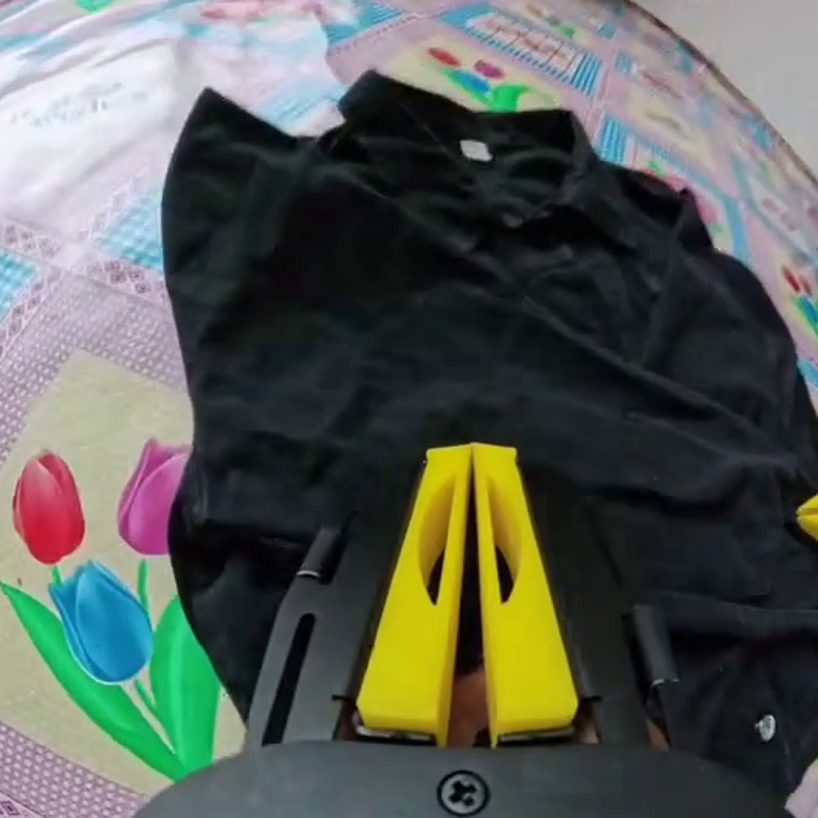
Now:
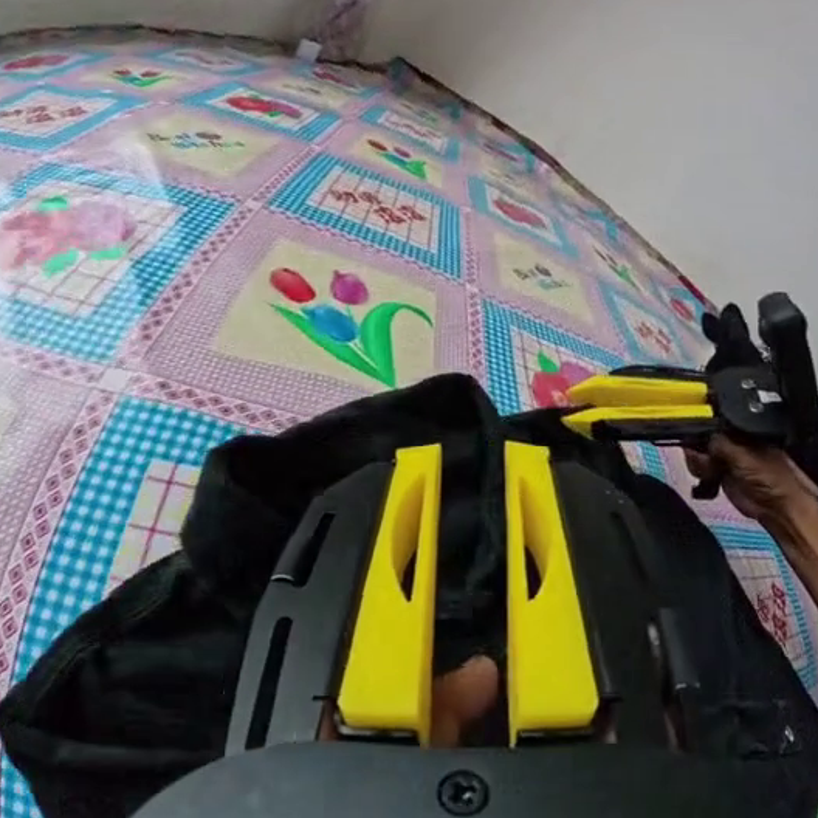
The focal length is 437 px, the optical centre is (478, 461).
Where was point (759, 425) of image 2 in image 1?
moved
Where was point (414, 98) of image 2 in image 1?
out of view
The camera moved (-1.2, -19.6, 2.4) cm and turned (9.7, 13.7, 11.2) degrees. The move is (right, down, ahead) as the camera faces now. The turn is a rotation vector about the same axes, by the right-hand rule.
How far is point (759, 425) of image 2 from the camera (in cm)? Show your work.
Match in image 1: it moved, so can't triangulate
Depth ≈ 31.1 cm
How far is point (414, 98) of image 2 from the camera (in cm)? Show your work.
Match in image 1: out of view, so can't triangulate
Depth ≈ 118.0 cm
